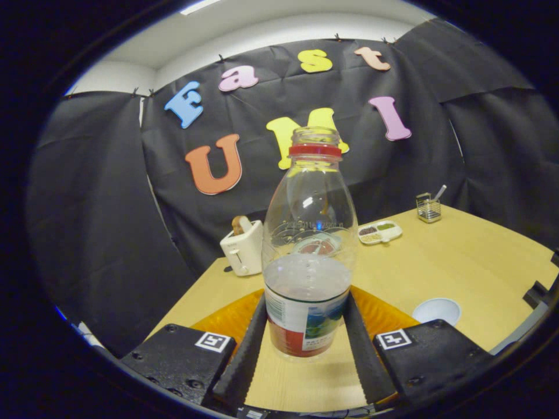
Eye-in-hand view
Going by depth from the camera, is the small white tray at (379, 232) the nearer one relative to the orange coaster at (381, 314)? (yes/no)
no
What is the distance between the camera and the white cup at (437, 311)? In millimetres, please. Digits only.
151
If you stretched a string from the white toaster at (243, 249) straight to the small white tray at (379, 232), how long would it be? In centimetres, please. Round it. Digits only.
47
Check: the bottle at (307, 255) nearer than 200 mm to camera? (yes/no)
yes
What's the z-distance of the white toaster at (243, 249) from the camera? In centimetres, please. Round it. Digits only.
61
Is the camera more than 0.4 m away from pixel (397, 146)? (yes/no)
yes
